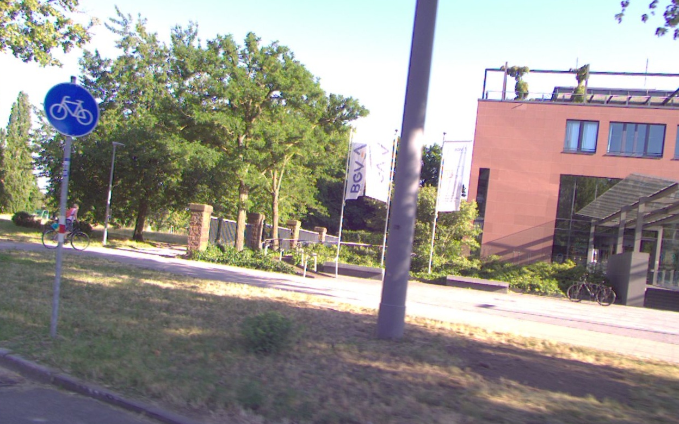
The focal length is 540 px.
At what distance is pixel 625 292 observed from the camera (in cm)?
2421

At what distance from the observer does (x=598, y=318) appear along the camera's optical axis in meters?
15.2

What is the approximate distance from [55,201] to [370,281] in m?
18.2

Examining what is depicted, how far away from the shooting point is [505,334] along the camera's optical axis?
390 inches

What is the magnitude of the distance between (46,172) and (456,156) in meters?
18.9

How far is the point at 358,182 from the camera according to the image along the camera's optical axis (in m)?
25.0

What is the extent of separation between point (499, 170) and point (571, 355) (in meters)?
31.7

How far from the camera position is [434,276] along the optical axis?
22.8 m

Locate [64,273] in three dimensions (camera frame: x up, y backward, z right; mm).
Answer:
(-1382, -12410, -6317)

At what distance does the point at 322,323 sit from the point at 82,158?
22.4m

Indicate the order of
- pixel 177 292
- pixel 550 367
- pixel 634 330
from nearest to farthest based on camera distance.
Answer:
pixel 550 367, pixel 177 292, pixel 634 330

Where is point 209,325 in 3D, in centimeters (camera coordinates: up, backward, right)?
(-165, -805, -196)

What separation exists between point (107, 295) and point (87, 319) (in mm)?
2747

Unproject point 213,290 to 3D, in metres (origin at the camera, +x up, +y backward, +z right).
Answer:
(-1.80, -12.80, -3.00)

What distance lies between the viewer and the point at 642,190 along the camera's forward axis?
25.3 metres

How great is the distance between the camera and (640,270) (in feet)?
77.3

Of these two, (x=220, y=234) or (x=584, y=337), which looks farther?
(x=220, y=234)

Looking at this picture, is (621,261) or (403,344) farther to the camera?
(621,261)

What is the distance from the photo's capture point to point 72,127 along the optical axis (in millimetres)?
6366

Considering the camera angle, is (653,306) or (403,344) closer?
(403,344)

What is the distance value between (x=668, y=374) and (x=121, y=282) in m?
10.7

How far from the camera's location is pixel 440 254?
83.3ft

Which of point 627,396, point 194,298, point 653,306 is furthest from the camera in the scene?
point 653,306
